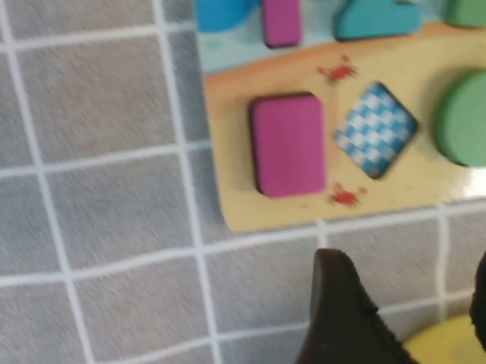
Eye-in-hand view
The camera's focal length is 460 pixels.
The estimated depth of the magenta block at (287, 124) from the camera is 15.2 cm.
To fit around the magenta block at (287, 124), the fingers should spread 2.3 cm.
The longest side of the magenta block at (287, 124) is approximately 3.4 cm.
